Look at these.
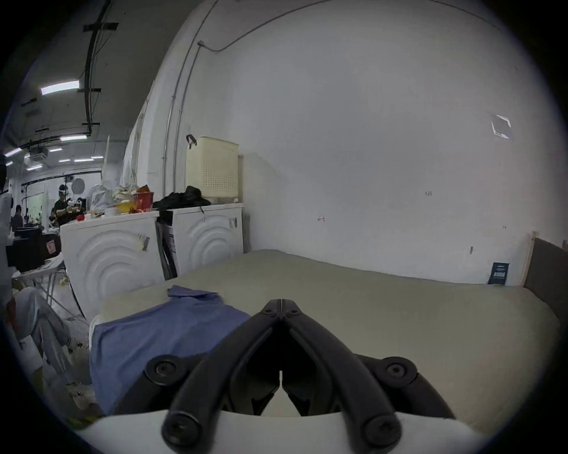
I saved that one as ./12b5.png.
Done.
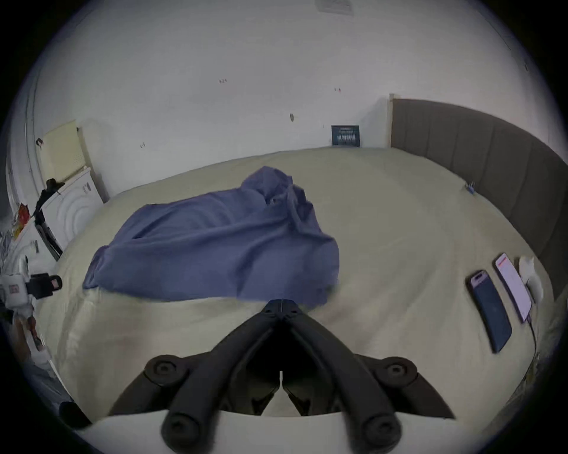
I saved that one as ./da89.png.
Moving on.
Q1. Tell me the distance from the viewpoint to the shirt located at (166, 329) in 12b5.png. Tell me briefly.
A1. 36.3 cm or so.

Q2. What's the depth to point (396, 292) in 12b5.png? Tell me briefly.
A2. The camera is 61.0 cm from point (396, 292) in 12b5.png.

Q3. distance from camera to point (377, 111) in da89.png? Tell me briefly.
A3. 75.3 cm from the camera.

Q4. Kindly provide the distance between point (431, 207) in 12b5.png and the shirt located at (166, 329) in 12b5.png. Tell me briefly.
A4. Somewhere around 126.1 cm.

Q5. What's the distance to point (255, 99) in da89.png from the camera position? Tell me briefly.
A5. 71.6 cm, roughly.

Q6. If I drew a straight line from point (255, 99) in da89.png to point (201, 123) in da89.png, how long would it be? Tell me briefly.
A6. Just about 33.2 cm.

